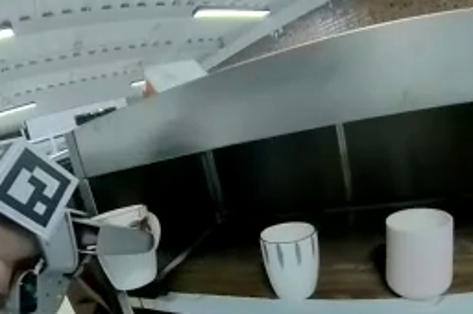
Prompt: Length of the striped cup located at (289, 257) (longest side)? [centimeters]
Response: approximately 10.9 cm

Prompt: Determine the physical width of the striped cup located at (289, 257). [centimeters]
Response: approximately 7.3 cm

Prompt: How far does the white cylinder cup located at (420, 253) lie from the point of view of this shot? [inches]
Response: approximately 10.6 in

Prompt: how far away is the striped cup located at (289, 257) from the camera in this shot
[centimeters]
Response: approximately 33.9 cm

